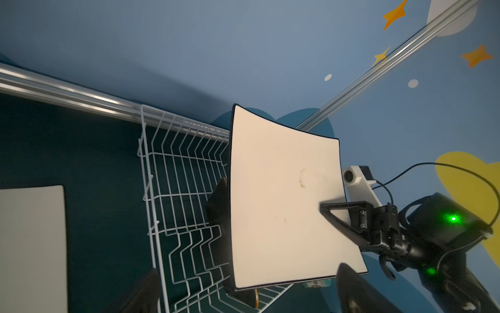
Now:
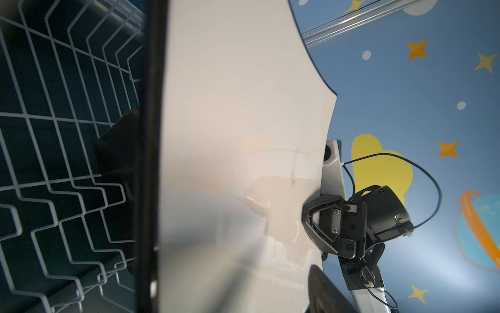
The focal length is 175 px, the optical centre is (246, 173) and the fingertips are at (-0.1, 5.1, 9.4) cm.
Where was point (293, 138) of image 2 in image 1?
[298, 164]
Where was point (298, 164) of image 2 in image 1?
[304, 176]
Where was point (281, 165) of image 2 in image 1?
[289, 177]
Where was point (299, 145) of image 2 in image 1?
[304, 167]
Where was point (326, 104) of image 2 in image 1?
[329, 145]
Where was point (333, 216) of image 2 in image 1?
[360, 215]
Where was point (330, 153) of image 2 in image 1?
[352, 175]
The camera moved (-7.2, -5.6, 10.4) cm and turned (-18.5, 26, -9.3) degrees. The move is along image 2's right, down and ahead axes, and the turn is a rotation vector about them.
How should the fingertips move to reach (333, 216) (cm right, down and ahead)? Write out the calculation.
Same point in image 1: (360, 215)
Lens distortion: small
Without the rotation = (360, 215) rotated by (18.5, -26, 9.3) degrees = (263, 164)
Disparity in x = 263 - 333 = -70 px
Pixels from centre = 263 - 246 = 17 px
Depth = (focal length * move right - pixels from centre * move ahead) / disparity = (175 * (-7.2) - 17 * 10.4) / (-70) = (-1260 - 176.8) / (-70) = -1436.8 / (-70) = 20.5 cm
Right of the camera ≈ 10.2 cm
Down from the camera ≈ 4.7 cm
From the fingertips = (right, down, depth) - fingertips = (10.2, 4.7, 20.5) - (-0.1, 5.1, 9.4) = (10.3, -0.4, 11.1) cm
Would closing now pinch that exact spot? no
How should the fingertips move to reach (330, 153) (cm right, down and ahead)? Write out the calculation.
Same point in image 1: (352, 175)
Lens distortion: small
Without the rotation = (352, 175) rotated by (18.5, -26, 9.3) degrees = (266, 129)
Disparity in x = 266 - 330 = -64 px
Pixels from centre = 266 - 246 = 20 px
Depth = (focal length * move right - pixels from centre * move ahead) / disparity = (175 * (-7.2) - 20 * 10.4) / (-64) = (-1260 - 208) / (-64) = -1468 / (-64) = 22.9 cm
Right of the camera = (x - centre x) * depth / focal length = (330 - 246) * 22.9 / 175 = 11.0 cm
Down from the camera = (y - centre y) * depth / focal length = (153 - 173) * 22.9 / 175 = -2.6 cm
From the fingertips = (right, down, depth) - fingertips = (11.0, -2.6, 22.9) - (-0.1, 5.1, 9.4) = (11.1, -7.7, 13.5) cm
Would closing now pinch that exact spot? no
